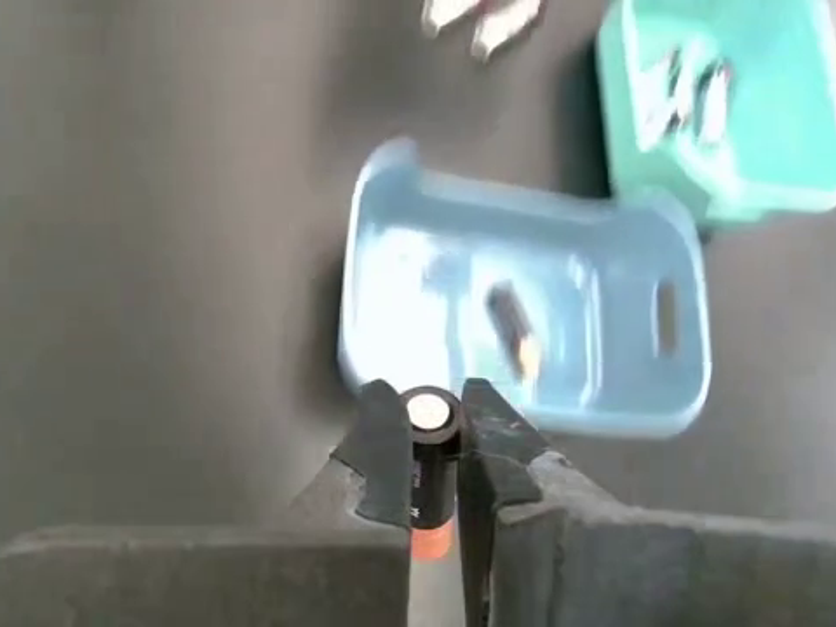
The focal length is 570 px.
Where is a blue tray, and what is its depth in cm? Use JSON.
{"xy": [453, 235], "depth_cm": 28.2}
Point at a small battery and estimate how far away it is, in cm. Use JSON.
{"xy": [431, 401], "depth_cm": 9.5}
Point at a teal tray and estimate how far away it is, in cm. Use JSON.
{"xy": [782, 166], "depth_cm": 29.8}
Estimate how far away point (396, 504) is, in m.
0.063
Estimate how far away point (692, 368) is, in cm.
23.0
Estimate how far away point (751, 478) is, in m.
0.290
